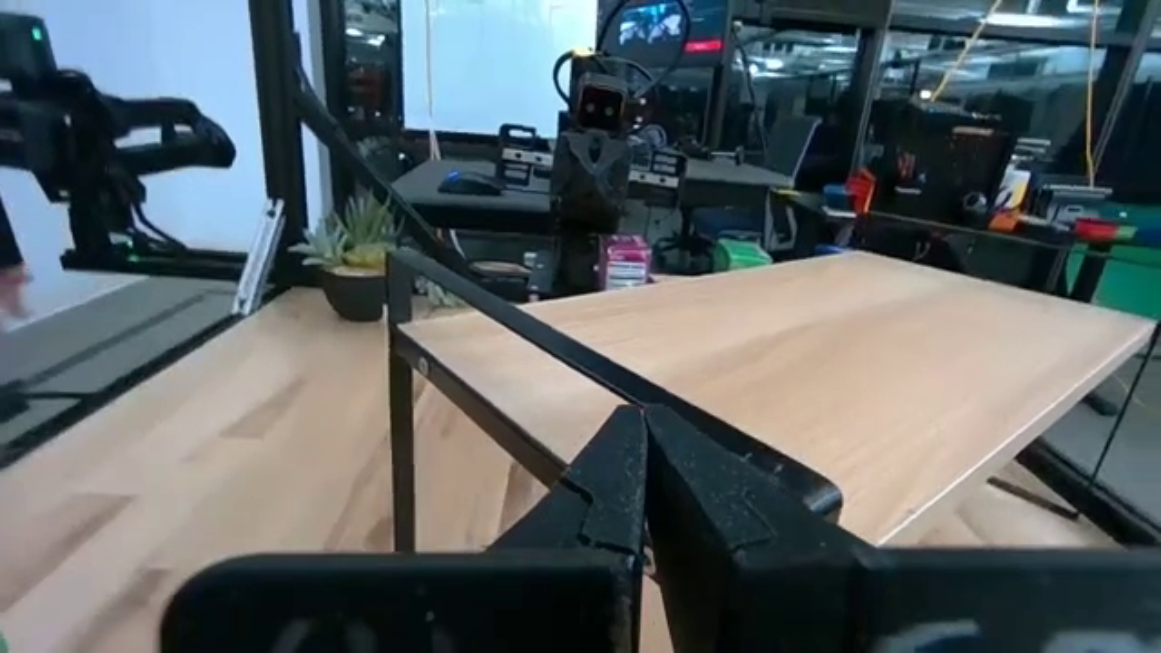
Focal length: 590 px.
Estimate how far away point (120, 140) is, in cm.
74.9
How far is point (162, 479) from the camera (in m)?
0.372
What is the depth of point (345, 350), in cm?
57.6
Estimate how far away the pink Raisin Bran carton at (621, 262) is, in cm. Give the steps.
Real span: about 4.8 cm
Opposite edges: (599, 262), (650, 262)
Span in the image = 650 - 599 = 51 px
Distance = focal length * real span / span in the image = 590 * 4.8 / 51 = 55.5 cm
